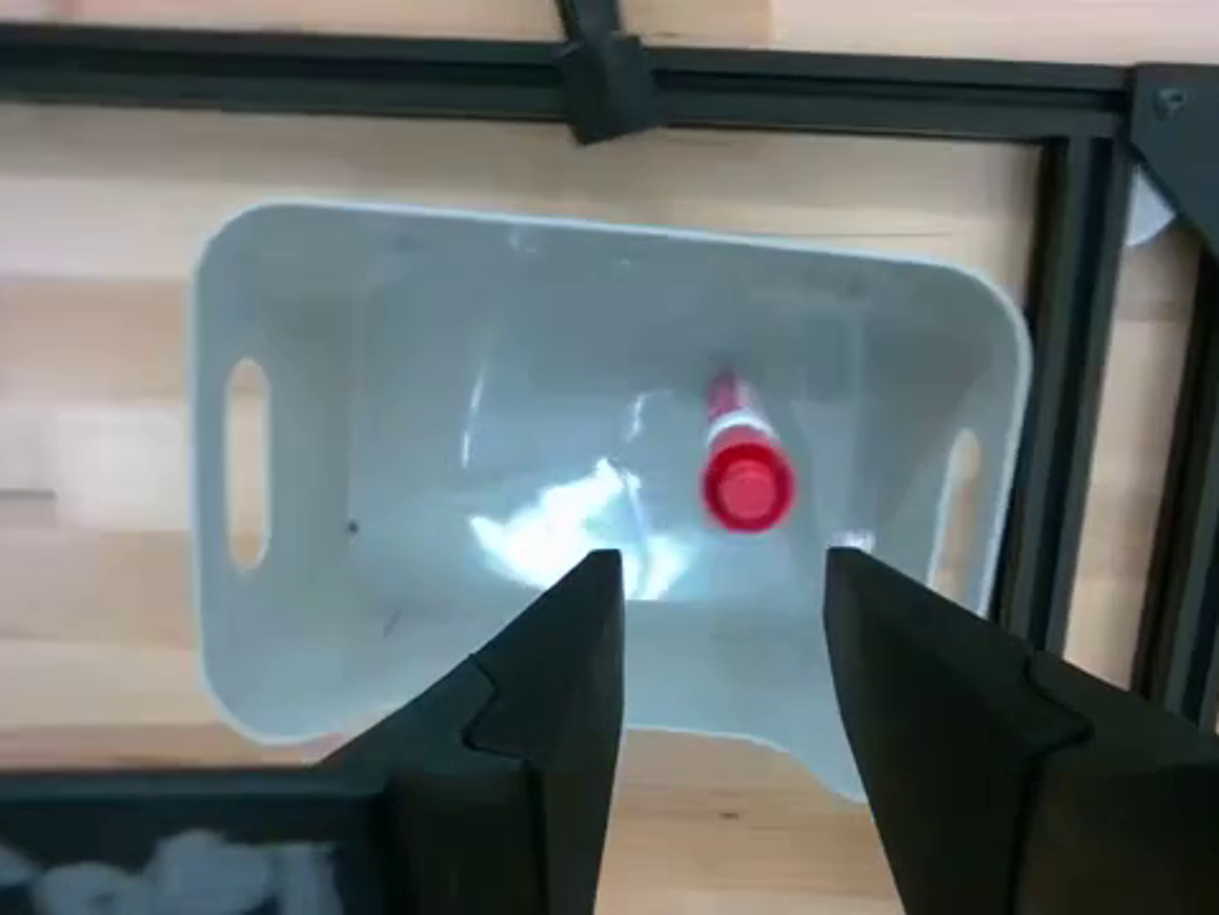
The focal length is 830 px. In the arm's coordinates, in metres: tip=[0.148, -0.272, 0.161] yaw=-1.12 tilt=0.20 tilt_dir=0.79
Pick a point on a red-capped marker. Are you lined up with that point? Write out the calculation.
Red-capped marker: pixel (742, 479)
Spot straight below the gripper: (738, 509)
Offset right in the image ≈ 0.000 m
Offset up in the image ≈ 0.005 m
Image right, in the arm's axes = (cos(yaw), sin(yaw)) = (cos(-1.12), sin(-1.12)) = (0.436, -0.900)
Image up, in the arm's axes = (-sin(yaw), cos(yaw)) = (0.900, 0.436)
Move = offset right * image right + offset up * image up = 0.000 * (0.436, -0.900) + 0.005 * (0.900, 0.436) = (0.005, 0.002) m
Goal = tip + move = (0.148, -0.272) + (0.005, 0.002) = (0.153, -0.270) m
Distance to move = sqrt(0.005^2 + 0.002^2) = 0.005 m
Lined up (within 0.02 m)? 0.005 < 0.02, so yes
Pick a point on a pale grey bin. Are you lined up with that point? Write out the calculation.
Pale grey bin: pixel (313, 303)
Spot straight below the gripper: (738, 509)
Offset right in the image ≈ -0.123 m
Offset up in the image ≈ 0.039 m
Image right, in the arm's axes = (cos(yaw), sin(yaw)) = (cos(-1.12), sin(-1.12)) = (0.436, -0.900)
Image up, in the arm's axes = (-sin(yaw), cos(yaw)) = (0.900, 0.436)
Move = offset right * image right + offset up * image up = -0.123 * (0.436, -0.900) + 0.039 * (0.900, 0.436) = (-0.019, 0.128) m
Goal = tip + move = (0.148, -0.272) + (-0.019, 0.128) = (0.129, -0.144) m
Distance to move = sqrt((-0.019)^2 + 0.128^2) = 0.129 m
Lined up (within 0.02 m)? 0.129 >= 0.02, so no
